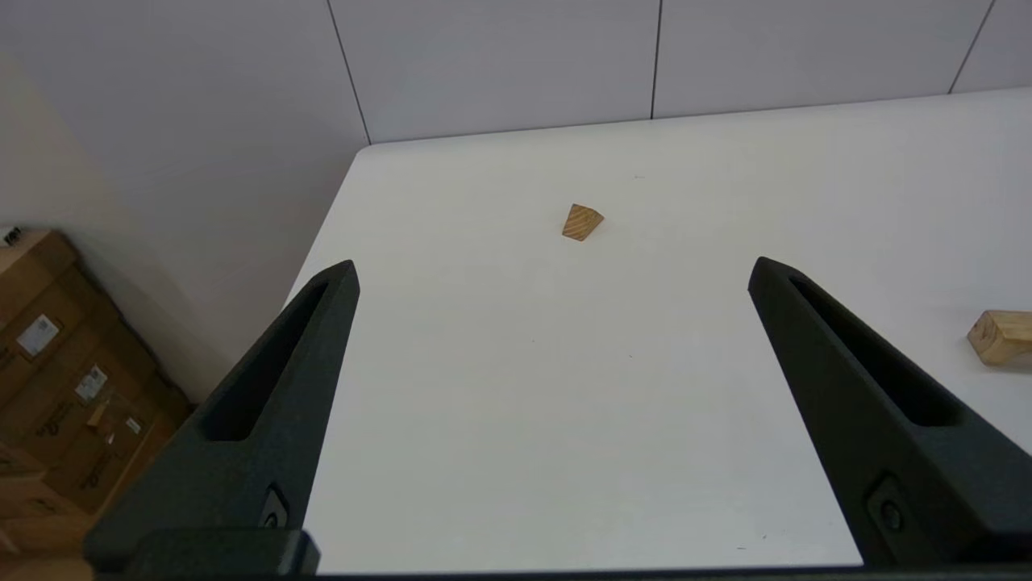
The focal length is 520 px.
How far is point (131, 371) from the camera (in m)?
1.06
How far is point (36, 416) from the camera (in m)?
0.87
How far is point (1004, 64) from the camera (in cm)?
67.1
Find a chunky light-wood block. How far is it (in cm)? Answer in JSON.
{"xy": [1001, 332], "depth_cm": 36.1}
